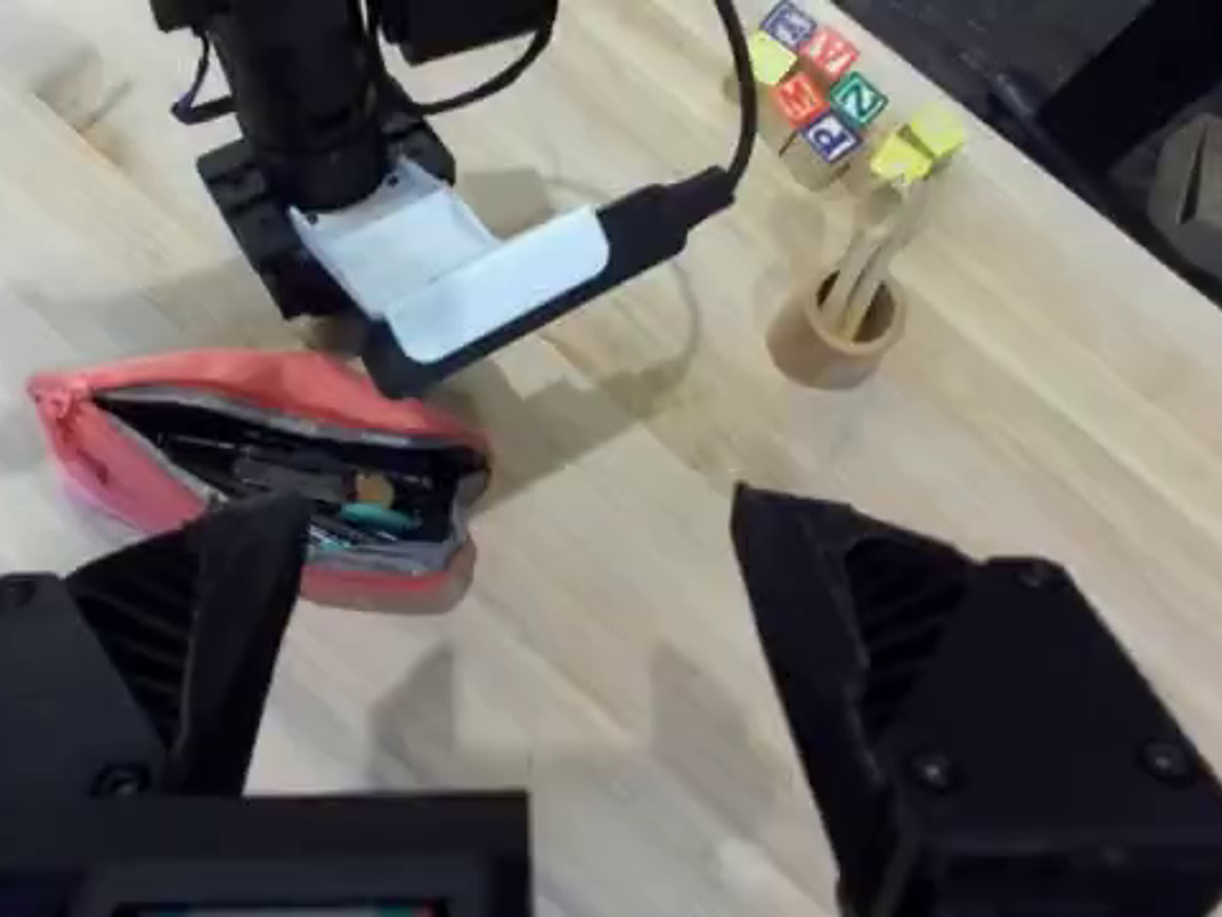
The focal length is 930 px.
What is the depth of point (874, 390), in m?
0.556
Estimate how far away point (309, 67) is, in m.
0.334
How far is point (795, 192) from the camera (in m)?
0.584
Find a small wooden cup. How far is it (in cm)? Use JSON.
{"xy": [823, 360], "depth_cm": 51.8}
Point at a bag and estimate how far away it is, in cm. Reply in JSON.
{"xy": [184, 431], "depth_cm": 45.4}
